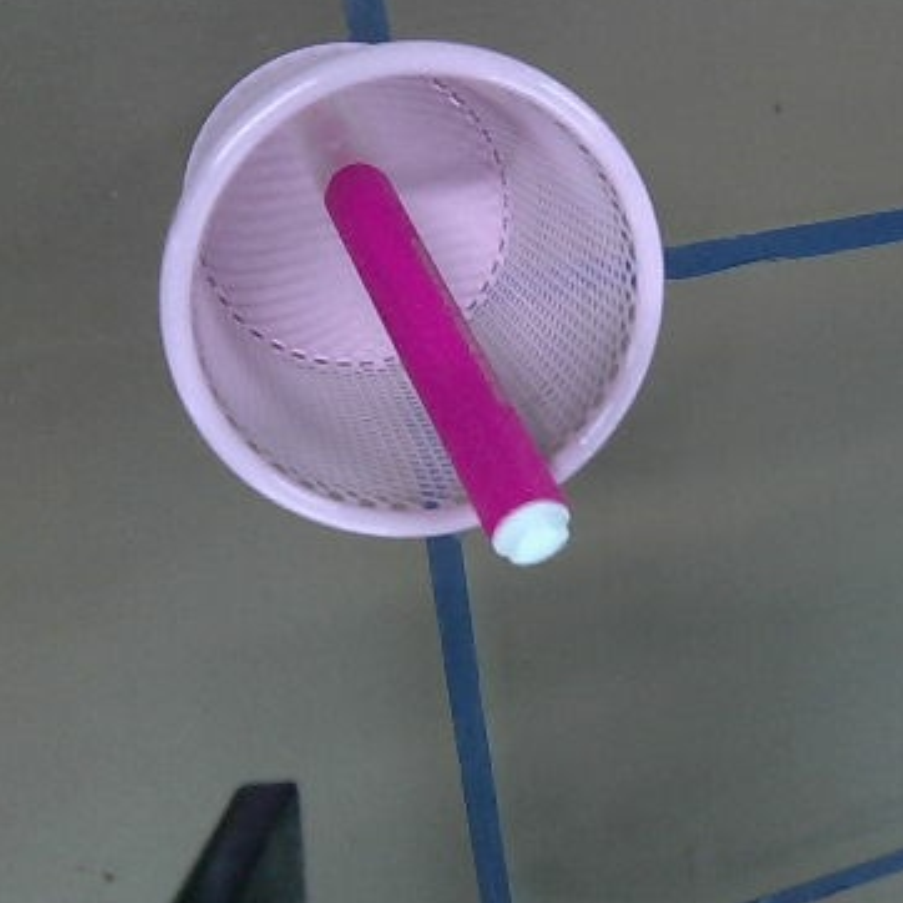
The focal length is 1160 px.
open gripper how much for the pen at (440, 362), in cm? 1.4
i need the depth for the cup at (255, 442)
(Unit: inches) 8.3
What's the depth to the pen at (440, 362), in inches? 8.8
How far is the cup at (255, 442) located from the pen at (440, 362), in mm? 37
